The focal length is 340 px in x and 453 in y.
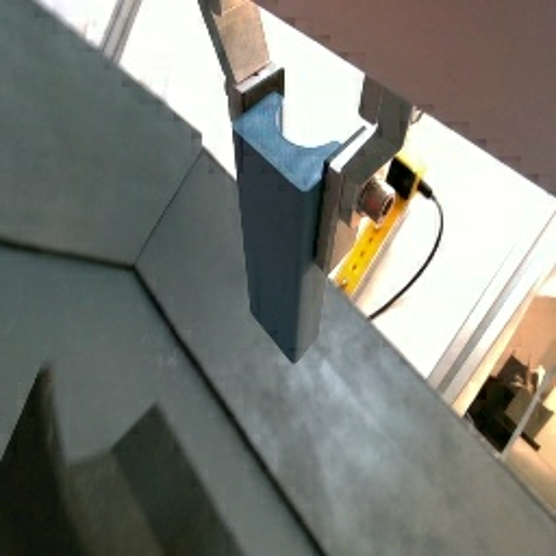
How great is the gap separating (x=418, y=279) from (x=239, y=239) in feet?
0.881

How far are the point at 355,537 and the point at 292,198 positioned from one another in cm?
30.7

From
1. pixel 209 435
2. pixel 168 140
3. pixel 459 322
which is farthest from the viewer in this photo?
pixel 168 140

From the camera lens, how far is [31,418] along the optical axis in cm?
16.7

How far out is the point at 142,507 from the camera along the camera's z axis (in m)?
0.233

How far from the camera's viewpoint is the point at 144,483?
0.785 feet

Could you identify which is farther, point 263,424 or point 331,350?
point 331,350

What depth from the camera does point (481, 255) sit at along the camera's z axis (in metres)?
0.484

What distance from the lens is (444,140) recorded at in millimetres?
531

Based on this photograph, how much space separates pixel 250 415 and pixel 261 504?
73 mm

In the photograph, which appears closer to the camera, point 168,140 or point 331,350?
point 331,350

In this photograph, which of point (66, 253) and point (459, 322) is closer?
point (66, 253)

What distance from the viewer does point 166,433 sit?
0.255 meters

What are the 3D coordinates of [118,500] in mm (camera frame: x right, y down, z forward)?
(-102, 111, 225)

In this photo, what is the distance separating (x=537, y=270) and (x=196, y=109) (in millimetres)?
664

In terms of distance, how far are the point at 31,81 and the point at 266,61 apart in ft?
1.150

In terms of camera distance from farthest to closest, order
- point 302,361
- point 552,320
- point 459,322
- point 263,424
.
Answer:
point 552,320 > point 459,322 > point 302,361 > point 263,424

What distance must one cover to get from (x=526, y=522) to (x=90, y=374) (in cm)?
44.3

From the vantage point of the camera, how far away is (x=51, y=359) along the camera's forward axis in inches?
10.96

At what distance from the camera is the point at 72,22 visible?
2.769 ft

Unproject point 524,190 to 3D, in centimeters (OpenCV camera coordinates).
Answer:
(35.3, -9.5, 47.0)

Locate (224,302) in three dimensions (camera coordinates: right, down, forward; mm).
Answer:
(-61, 22, 445)

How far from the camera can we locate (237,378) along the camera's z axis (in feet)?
1.295
